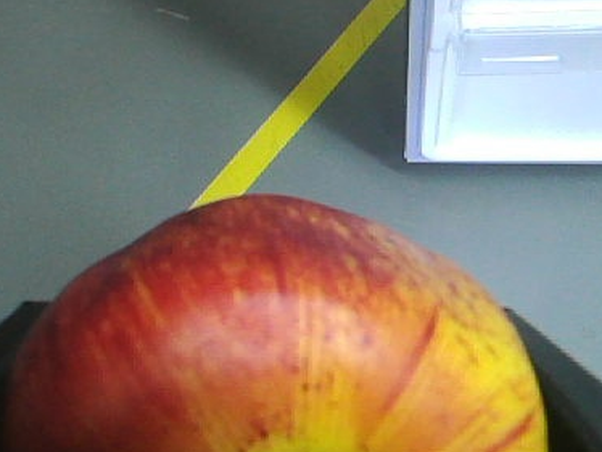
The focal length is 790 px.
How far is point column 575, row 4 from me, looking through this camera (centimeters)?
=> approx. 82.1 centimeters
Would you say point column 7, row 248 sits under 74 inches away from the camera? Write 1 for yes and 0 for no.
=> 1
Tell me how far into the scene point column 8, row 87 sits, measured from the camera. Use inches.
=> approx. 55.1 inches
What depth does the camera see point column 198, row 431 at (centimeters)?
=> approx. 8.7 centimeters
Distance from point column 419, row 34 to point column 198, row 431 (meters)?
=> approx. 0.843 meters
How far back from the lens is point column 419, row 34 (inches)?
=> approx. 34.7 inches
